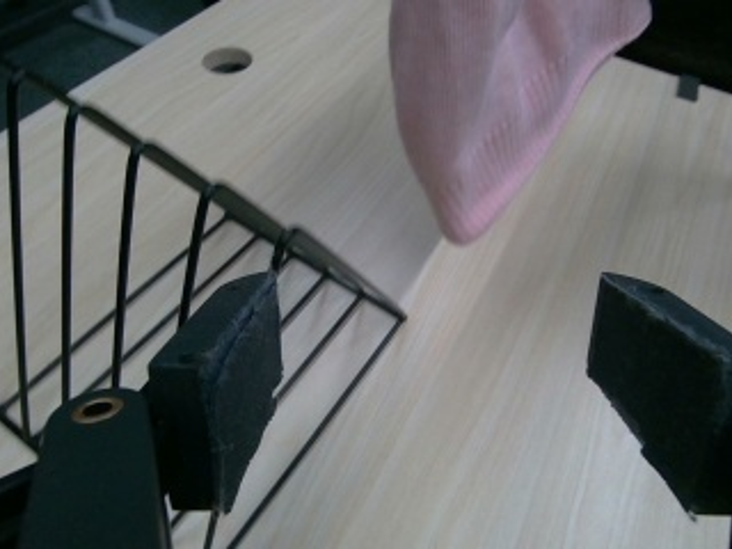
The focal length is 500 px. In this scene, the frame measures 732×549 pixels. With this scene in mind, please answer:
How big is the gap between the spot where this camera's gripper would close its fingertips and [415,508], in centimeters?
20.0

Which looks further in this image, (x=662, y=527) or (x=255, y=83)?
(x=255, y=83)

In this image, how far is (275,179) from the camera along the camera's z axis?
41.6 cm

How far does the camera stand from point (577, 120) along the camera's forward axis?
481 millimetres

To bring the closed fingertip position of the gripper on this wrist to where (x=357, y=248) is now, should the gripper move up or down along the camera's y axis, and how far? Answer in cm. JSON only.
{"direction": "up", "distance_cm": 2.7}

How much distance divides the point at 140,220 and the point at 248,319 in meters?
0.342

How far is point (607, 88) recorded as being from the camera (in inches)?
20.32

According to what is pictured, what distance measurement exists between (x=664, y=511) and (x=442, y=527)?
0.129m

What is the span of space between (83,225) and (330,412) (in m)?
0.239

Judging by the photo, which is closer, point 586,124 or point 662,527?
point 662,527

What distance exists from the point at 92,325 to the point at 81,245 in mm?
72

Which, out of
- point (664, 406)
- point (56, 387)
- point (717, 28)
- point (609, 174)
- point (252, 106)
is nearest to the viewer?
point (664, 406)

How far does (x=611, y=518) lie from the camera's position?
270 mm

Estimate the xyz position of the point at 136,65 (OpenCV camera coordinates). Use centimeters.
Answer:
(-22.8, -20.9, 50.5)

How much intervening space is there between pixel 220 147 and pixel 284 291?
0.164 metres

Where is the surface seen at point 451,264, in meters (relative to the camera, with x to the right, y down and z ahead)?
(0.065, -0.008, 0.370)

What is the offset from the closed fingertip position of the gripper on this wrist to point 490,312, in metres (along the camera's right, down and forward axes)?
(0.072, 0.019, 0.233)

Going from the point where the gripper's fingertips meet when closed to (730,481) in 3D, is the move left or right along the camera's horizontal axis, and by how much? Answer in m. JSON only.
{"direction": "right", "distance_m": 0.037}

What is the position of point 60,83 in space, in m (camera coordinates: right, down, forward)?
(-0.926, -0.581, 1.554)

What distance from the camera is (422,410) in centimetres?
30.4

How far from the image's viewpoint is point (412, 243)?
38.0 centimetres

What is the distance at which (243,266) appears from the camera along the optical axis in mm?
362

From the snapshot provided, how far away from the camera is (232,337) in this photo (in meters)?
0.077

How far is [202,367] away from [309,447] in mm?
237

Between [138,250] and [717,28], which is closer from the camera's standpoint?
[138,250]

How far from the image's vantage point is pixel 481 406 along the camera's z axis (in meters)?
0.306

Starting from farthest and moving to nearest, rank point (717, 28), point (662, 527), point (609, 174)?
point (717, 28) > point (609, 174) > point (662, 527)
